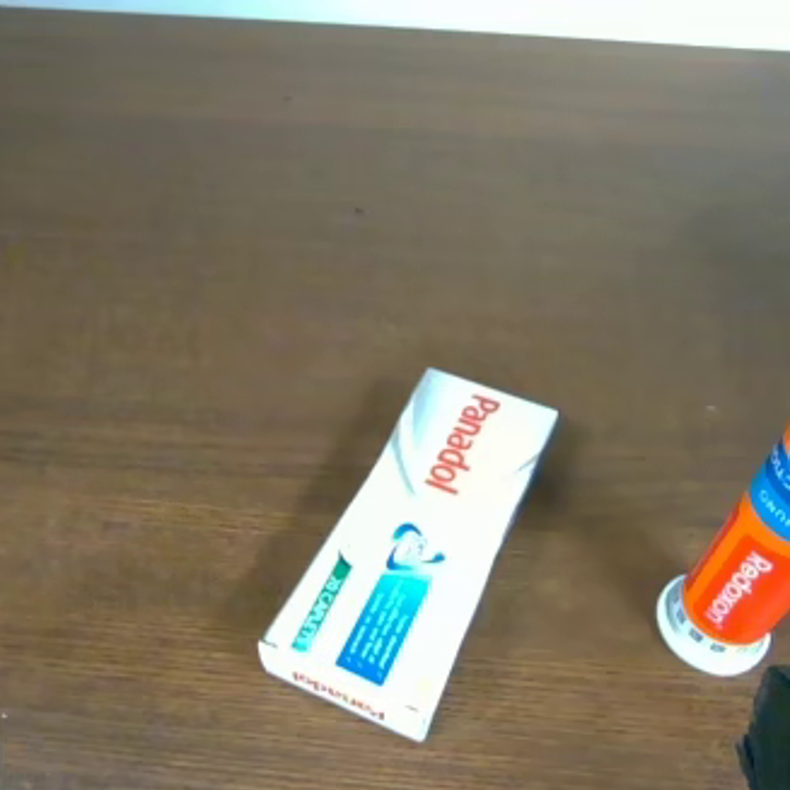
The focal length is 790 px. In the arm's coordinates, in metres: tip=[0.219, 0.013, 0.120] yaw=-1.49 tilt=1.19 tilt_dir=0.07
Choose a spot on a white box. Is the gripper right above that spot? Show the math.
White box: pixel (361, 641)
Going straight down, the gripper lands: below the image
Error right in the image ≈ 0.000 m
Error up in the image ≈ 0.063 m
Image right, in the arm's axes = (cos(yaw), sin(yaw)) = (cos(-1.49), sin(-1.49)) = (0.081, -0.997)
Image up, in the arm's axes = (-sin(yaw), cos(yaw)) = (0.997, 0.081)
Move = error right × image right + error up × image up = 0.000 × (0.081, -0.997) + 0.063 × (0.997, 0.081) = (0.063, 0.005) m
New position = tip + move = (0.219, 0.013) + (0.063, 0.005) = (0.282, 0.018) m
Distance to move = √(0.063² + 0.005²) = 0.063 m
Lined up (within 0.02 m)? 0.063 ≥ 0.02, so no
